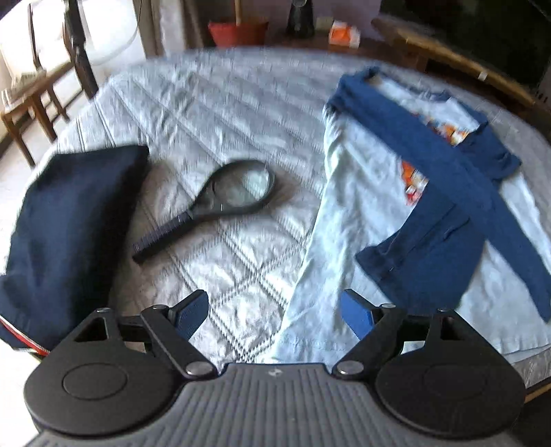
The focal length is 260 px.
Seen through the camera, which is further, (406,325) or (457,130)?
(457,130)

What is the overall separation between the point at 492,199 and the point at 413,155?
135mm

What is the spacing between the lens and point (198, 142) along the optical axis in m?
0.30

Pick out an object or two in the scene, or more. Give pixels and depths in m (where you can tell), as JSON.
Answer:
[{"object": "folded dark navy garment", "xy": [69, 224], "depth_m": 0.199}, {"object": "magnifying glass", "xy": [220, 203]}, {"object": "light blue shirt", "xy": [348, 220], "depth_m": 0.237}]

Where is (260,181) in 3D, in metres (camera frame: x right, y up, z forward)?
(-0.014, 0.052, 0.259)

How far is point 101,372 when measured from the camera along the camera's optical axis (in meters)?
0.05

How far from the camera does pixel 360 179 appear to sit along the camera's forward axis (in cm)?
26.7

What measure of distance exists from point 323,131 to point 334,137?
0.080ft

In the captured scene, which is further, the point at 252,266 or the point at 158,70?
the point at 158,70

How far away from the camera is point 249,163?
0.879ft

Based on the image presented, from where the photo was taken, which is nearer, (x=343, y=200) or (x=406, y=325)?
(x=406, y=325)

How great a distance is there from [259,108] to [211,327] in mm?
294

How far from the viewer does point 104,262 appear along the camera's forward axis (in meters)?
0.19

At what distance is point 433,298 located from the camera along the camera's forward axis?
19.4cm

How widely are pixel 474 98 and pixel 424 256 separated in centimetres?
56.7

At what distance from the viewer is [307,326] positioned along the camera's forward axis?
0.19m

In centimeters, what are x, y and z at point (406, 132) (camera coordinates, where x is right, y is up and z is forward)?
(18.7, 14.1, 30.7)

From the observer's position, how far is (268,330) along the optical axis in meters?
0.19
